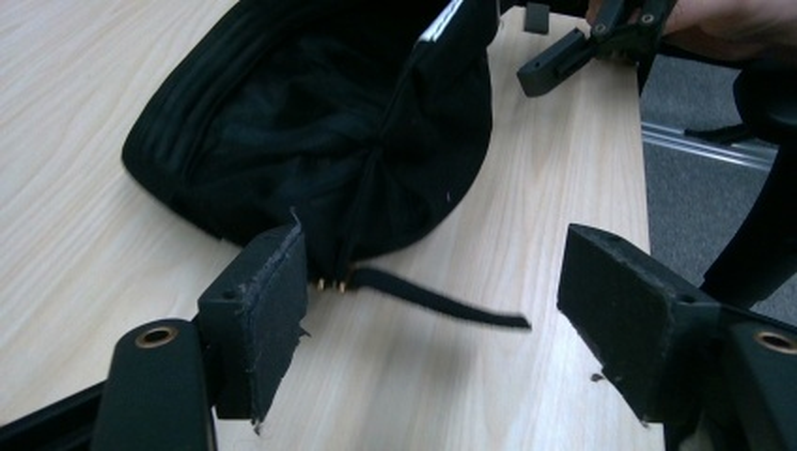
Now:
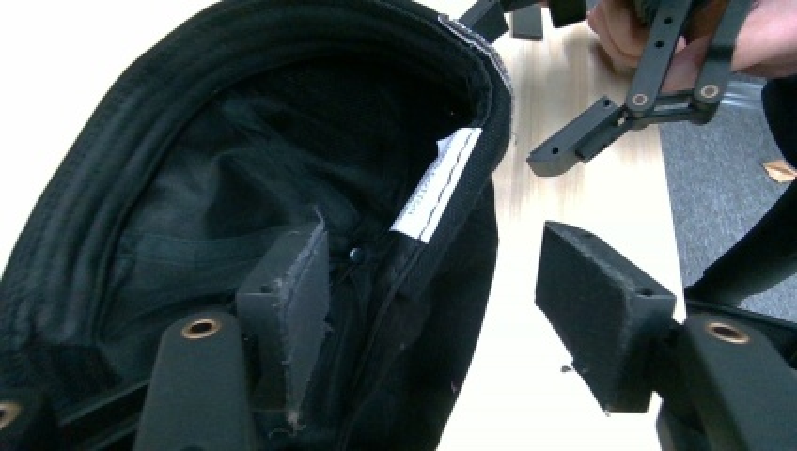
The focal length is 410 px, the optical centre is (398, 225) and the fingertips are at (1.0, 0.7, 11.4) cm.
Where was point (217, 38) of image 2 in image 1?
out of view
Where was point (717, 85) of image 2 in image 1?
[653, 13]
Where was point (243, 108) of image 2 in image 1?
[314, 45]
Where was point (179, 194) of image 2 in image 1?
[258, 100]
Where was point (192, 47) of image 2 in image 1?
out of view
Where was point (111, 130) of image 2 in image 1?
[222, 41]
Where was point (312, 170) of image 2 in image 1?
[356, 95]
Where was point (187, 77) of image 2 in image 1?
[280, 11]
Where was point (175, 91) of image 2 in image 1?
[270, 21]
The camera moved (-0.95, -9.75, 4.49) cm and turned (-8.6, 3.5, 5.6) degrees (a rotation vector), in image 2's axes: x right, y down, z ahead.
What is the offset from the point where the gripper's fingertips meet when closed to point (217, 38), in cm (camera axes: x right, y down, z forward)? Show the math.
Same point in image 1: out of view, so can't triangulate
Estimated depth ~ 17.4 cm
Right of the camera = (x - centre x) * depth / focal length = (217 - 398) * 17.4 / 410 = -7.7 cm
Down from the camera = (y - centre y) * depth / focal length = (38 - 225) * 17.4 / 410 = -7.9 cm
From the fingertips = (right, down, depth) - fingertips = (-7.7, -7.9, 17.4) - (1.0, 0.7, 11.4) = (-8.7, -8.6, 6.0) cm
Would closing now pinch that exact spot? no
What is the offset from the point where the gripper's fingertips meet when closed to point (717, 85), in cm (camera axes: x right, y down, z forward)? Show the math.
Same point in image 1: (653, 13)
Lens distortion: small
Corrected for the turn = (653, 13) rotated by (8.6, -3.5, -5.6) degrees = (617, -88)
Shift in y = -88 - 85 = -173 px
Pixels from centre = -88 - 225 = -313 px
Depth = (focal length * move down - pixels from centre * move ahead) / shift = (410 * (-9.75) - (-313) * 4.49) / (-173) = (-3997.5 - (-1405.37)) / (-173) = -2592.13 / (-173) = 15.0 cm
Right of the camera ~ 11.8 cm
Down from the camera ~ -5.2 cm
From the fingertips = (right, down, depth) - fingertips = (11.8, -5.2, 15.0) - (1.0, 0.7, 11.4) = (10.8, -5.9, 3.6) cm
Would closing now pinch that exact spot? no
